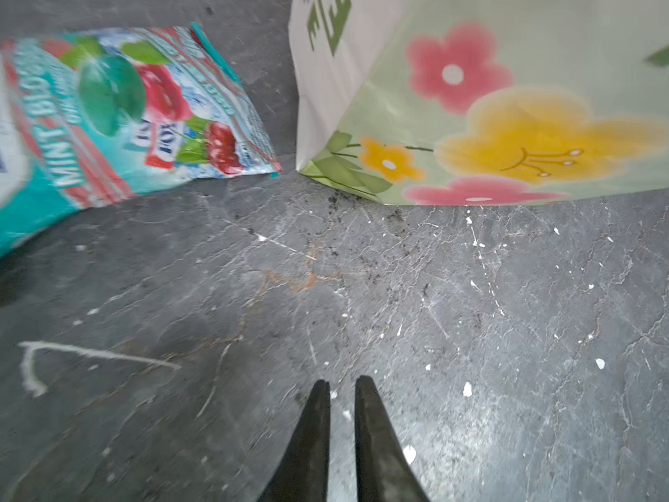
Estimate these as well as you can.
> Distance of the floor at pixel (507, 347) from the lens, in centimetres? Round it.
Roughly 19 centimeters.
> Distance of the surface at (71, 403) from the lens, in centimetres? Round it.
Roughly 13 centimeters.
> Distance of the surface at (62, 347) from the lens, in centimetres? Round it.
Roughly 14 centimeters.
